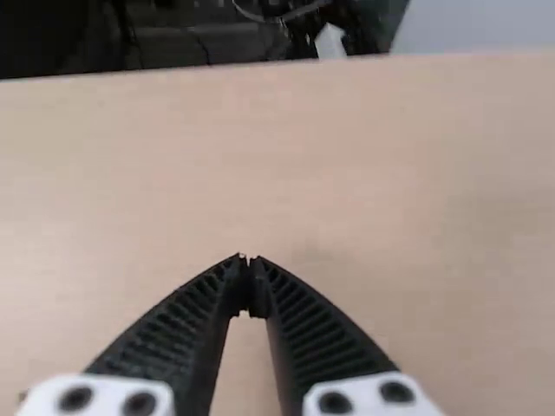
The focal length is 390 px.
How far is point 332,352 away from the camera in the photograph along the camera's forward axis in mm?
90

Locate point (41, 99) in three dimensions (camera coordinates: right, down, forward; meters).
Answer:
(-0.121, -0.054, 0.207)

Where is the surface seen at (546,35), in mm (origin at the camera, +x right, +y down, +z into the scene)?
(376, -231, 538)

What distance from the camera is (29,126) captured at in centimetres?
19.8

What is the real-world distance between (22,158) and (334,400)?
18.4cm

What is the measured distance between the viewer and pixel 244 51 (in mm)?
1140

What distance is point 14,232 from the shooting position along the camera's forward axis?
0.175 m

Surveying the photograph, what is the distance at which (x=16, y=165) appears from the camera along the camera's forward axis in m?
0.188

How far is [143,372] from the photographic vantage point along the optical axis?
82 millimetres

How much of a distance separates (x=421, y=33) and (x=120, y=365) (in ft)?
2.853

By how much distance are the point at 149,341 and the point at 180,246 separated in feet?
0.276

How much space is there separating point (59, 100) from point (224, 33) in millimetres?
1067

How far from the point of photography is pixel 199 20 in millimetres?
1199

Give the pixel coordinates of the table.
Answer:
(390, 156)

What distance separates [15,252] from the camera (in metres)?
0.172
